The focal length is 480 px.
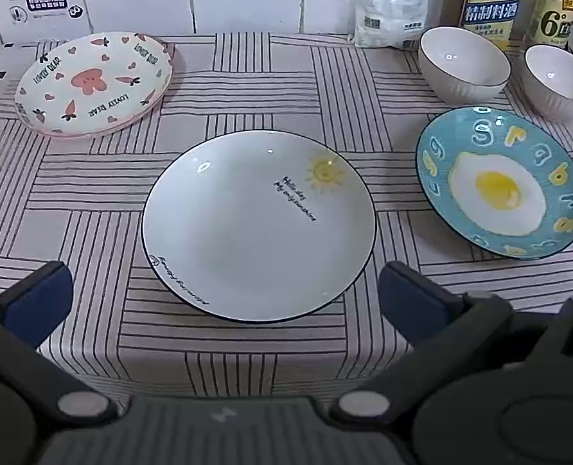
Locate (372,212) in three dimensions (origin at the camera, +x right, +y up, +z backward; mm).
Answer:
(77, 16, -427)

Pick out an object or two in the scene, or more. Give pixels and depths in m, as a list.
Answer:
- striped tablecloth [101, 199]: 0.465 m
- blue egg plate [502, 184]: 0.486 m
- pink bear plate [94, 81]: 0.558 m
- white sun plate [257, 226]: 0.451 m

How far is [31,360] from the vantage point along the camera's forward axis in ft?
0.235

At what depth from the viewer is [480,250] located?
0.447 meters

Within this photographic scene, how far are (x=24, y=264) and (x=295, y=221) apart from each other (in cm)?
26.3

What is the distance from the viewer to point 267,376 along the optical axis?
405 mm

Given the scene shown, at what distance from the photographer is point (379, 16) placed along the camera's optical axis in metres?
0.572

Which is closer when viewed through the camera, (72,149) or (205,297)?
(205,297)

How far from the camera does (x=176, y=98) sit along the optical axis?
552 millimetres

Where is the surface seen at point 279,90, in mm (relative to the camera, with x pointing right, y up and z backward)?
(-7, 169, -566)

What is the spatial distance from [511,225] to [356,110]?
0.222 metres

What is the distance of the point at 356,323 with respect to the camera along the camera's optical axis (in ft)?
1.328

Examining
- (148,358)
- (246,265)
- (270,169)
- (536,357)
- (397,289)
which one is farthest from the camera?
(270,169)

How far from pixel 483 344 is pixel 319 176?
395 millimetres

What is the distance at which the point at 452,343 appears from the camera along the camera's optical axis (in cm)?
8.3

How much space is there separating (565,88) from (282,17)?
0.411 m

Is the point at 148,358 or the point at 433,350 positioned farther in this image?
the point at 148,358

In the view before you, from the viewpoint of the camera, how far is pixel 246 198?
0.466m
